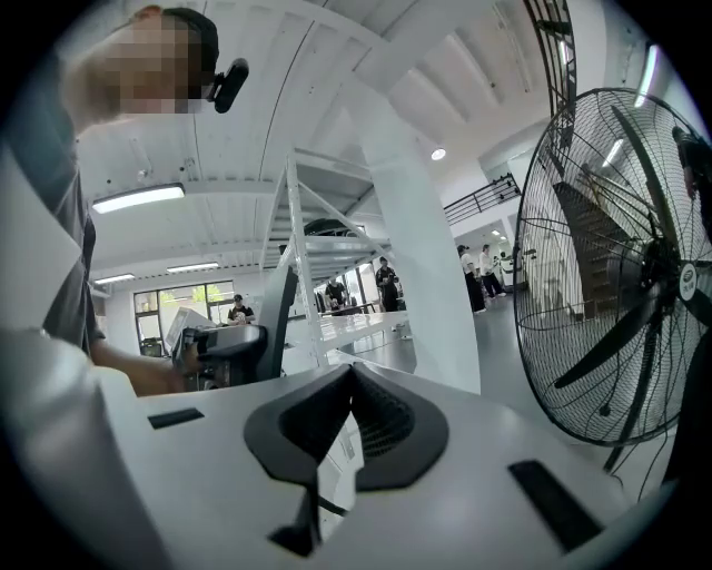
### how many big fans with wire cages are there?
just one

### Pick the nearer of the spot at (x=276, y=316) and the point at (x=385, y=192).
The spot at (x=276, y=316) is closer to the camera.

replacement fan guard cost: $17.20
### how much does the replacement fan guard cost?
it costs $17.20.

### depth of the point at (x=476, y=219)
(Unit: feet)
About 15.1 ft.

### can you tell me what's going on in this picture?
it's a fisheye view of a bright white workshop-like room, with a gripper up front, a person in a cap on the left and other people in the background.

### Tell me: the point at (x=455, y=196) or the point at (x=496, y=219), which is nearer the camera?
The point at (x=496, y=219) is the nearer one.

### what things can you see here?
a fan, a metal rack, a pillar, ceiling lights, windows, people, a black gripper

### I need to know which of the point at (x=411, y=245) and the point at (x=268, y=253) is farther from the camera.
The point at (x=268, y=253) lies farther out.

